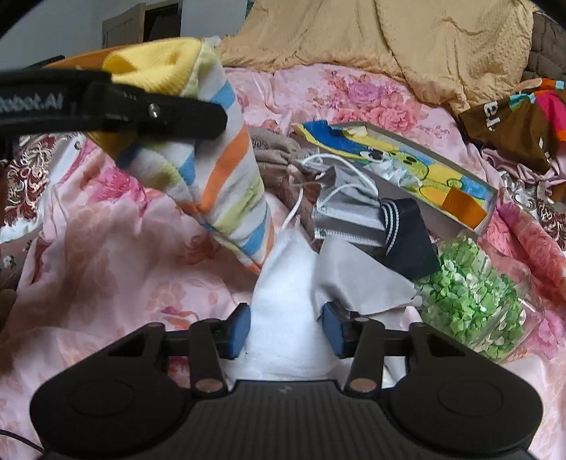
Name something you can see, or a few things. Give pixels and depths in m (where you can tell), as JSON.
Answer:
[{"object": "pink floral bedspread", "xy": [106, 248], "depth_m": 0.177}, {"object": "cartoon-printed box", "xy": [407, 159]}, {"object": "navy striped-cuff sock", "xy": [407, 241], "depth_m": 0.216}, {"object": "grey face mask", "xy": [348, 209], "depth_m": 0.224}, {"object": "white cloth", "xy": [287, 301]}]

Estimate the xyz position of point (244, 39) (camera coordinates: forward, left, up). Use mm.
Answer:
(804, 168, 832)

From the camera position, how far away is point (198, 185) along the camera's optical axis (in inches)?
4.75

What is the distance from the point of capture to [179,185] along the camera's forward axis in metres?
0.113

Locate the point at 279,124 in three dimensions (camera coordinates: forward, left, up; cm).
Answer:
(47.4, 1.3, 23.6)

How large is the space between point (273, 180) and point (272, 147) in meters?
0.038

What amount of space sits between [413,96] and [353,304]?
32.11 inches

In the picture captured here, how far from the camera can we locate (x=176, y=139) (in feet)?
0.339

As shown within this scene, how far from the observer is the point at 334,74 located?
0.701 meters

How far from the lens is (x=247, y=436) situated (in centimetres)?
4.0

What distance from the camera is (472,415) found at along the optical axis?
3.7cm

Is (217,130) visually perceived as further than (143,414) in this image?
Yes

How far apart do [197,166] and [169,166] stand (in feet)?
0.053

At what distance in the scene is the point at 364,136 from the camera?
56.9 centimetres

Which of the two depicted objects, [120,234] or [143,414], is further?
[120,234]

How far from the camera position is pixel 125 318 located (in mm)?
151

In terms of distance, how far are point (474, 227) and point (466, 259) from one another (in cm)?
8.7
